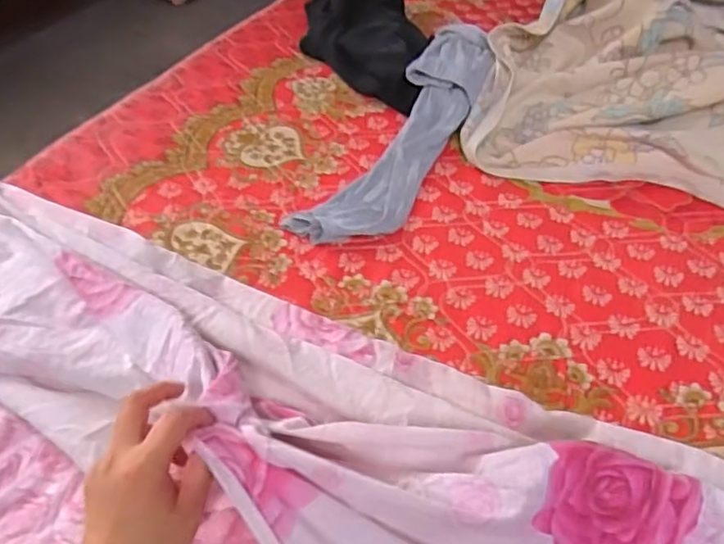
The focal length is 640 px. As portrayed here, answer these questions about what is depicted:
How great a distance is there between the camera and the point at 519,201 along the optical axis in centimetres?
83.9

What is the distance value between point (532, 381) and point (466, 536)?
19.3 cm

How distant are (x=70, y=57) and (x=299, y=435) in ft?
6.782

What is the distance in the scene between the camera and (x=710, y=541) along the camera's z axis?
47.5 cm

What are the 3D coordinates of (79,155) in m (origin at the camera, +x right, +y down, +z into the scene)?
(-0.395, -0.163, 0.891)

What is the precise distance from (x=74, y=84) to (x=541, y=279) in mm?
1824

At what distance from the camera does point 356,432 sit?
0.512m

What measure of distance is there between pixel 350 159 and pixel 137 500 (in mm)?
597

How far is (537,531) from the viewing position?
1.598 feet

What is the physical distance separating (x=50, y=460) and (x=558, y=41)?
34.36 inches

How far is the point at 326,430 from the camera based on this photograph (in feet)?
1.671

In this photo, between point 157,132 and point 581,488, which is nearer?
point 581,488

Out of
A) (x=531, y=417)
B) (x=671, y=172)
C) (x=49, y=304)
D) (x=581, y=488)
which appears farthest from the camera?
(x=671, y=172)

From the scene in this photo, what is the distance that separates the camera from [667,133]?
2.735ft

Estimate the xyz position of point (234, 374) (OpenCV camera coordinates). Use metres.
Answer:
(-0.107, 0.086, 0.535)

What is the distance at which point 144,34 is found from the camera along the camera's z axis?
7.675 ft

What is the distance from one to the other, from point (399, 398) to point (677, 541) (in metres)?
0.239

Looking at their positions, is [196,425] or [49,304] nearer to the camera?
[196,425]

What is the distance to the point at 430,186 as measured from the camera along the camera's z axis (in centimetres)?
85.9

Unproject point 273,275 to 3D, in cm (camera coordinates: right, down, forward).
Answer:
(-10.1, 0.4, 72.2)

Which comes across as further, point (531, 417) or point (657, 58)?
point (657, 58)

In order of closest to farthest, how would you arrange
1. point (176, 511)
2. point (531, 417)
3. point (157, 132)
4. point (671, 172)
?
point (176, 511), point (531, 417), point (671, 172), point (157, 132)

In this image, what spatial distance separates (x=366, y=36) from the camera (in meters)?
1.091
